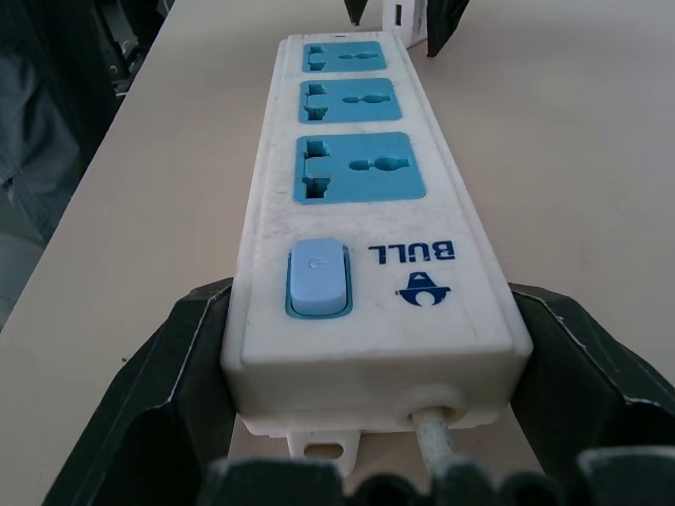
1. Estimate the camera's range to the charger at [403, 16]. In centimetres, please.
25.6
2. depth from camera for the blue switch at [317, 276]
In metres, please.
0.078
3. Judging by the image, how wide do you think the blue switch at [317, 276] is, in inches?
0.4
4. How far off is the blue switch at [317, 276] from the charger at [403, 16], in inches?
9.4
